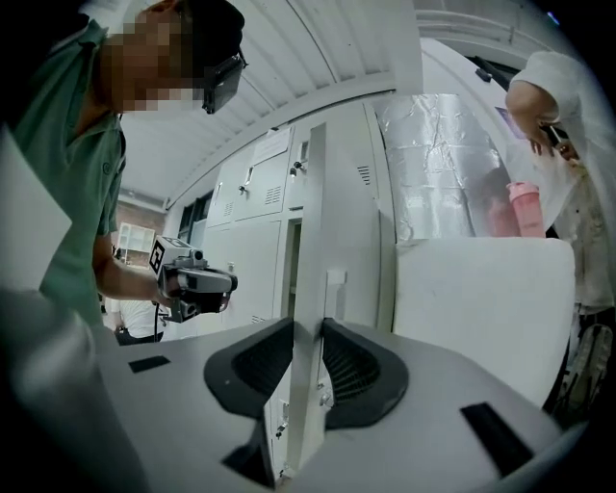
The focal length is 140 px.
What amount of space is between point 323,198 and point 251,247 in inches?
17.12

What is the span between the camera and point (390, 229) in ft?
0.959

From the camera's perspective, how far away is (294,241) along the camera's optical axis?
442 mm

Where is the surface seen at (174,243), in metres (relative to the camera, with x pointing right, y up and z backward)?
(-0.262, 0.011, -0.228)

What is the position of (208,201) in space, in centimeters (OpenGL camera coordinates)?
(-218.5, 103.4, -276.0)

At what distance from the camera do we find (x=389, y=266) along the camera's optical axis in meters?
0.281

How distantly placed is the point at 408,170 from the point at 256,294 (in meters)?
0.573

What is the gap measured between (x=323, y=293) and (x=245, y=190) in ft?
2.027

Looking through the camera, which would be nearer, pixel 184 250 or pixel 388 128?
pixel 184 250

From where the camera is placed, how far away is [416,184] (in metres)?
0.303

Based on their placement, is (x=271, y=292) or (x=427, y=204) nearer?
(x=427, y=204)

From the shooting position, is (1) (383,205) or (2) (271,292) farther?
(2) (271,292)

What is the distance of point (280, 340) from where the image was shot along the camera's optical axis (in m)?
0.088

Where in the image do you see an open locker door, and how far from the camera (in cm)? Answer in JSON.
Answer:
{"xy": [313, 242], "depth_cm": 10.9}

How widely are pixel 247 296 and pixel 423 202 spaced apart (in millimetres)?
583

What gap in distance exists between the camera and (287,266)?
1.380 ft

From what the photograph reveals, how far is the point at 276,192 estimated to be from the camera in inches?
18.82

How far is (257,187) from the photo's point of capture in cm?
53.9
